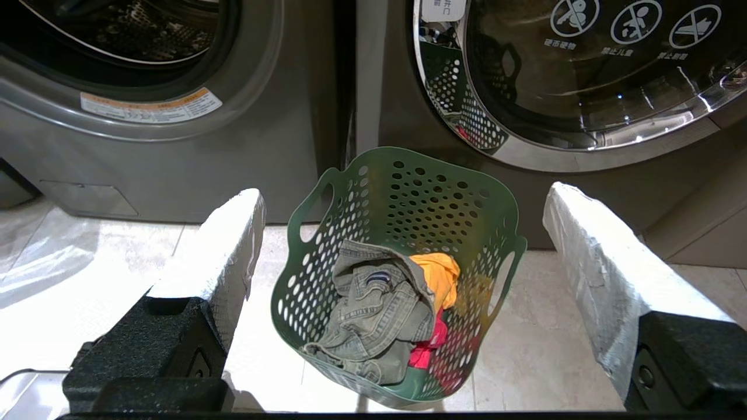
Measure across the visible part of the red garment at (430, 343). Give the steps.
Actual span: about 10.9 cm
Edge pixels: (415, 367), (444, 322)
Apparent span = sqrt((444 - 415)^2 + (367 - 322)^2) = 54 px
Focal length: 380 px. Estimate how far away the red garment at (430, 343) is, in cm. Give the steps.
Depth = focal length * actual span / apparent span = 380 * 10.9 / 54 = 76.7 cm
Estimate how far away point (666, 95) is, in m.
0.57
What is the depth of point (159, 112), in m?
0.66
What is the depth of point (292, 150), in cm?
71.2
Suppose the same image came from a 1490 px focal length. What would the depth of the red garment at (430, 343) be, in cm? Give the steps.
Depth = focal length * actual span / apparent span = 1490 * 10.9 / 54 = 300.8 cm
